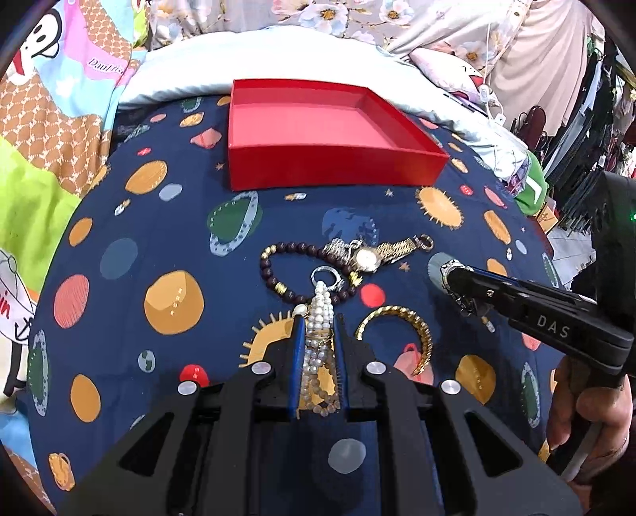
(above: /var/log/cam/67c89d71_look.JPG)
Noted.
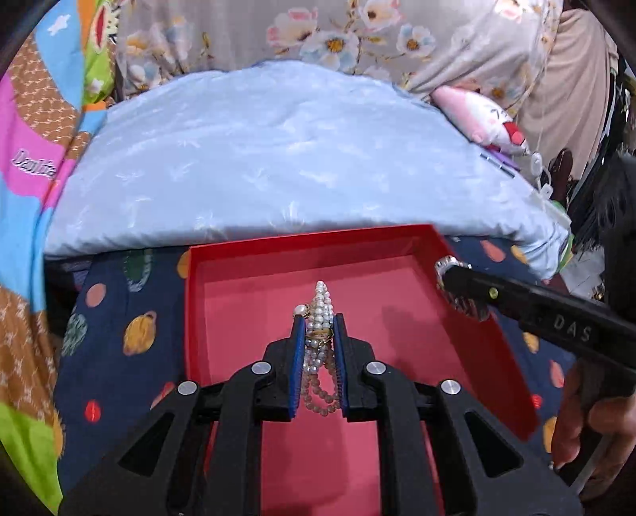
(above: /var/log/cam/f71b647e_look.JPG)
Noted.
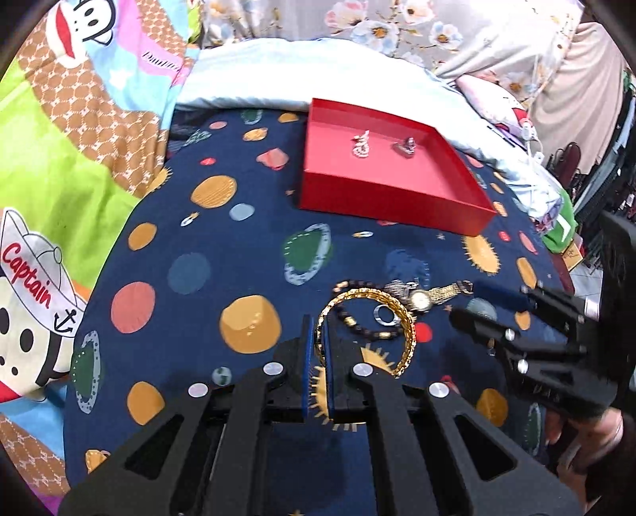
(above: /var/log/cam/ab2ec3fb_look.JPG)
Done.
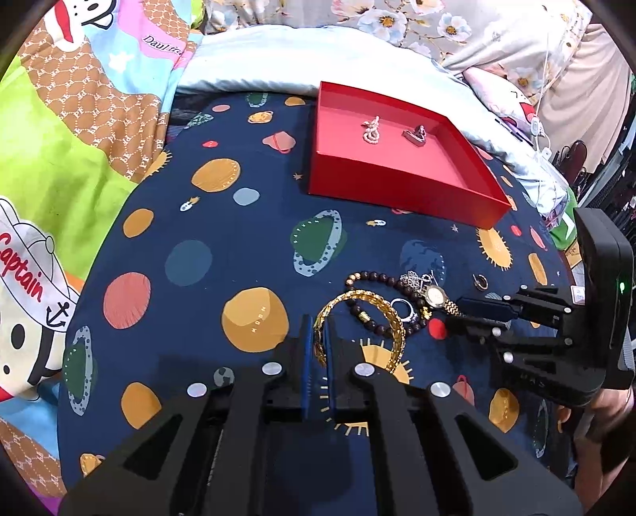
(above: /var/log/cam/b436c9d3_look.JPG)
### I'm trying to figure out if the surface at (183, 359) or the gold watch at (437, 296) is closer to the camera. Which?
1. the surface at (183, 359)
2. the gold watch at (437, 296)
1

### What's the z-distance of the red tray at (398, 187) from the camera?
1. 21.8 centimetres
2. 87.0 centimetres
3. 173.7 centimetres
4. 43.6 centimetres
1

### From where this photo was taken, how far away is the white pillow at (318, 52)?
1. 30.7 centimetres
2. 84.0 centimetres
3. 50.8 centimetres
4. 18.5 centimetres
3

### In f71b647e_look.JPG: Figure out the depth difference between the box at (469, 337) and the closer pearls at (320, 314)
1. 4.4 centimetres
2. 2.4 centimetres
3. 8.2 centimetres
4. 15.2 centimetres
3

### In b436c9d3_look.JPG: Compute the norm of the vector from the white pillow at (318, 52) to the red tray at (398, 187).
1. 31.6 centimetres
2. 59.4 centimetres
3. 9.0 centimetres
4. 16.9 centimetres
2

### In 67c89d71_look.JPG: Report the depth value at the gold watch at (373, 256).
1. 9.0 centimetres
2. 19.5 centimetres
2

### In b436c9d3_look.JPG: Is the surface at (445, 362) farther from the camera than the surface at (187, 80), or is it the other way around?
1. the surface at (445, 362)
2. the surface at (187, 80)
2

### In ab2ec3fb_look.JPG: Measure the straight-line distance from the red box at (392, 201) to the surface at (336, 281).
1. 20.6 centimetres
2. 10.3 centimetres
2

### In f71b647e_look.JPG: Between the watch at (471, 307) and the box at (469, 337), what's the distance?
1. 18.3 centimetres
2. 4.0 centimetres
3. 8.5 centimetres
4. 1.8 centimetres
3

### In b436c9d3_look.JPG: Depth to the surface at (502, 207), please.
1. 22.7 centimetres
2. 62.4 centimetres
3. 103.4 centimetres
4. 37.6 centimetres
1

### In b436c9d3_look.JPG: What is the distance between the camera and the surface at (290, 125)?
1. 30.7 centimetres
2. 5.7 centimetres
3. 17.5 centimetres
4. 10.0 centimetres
1

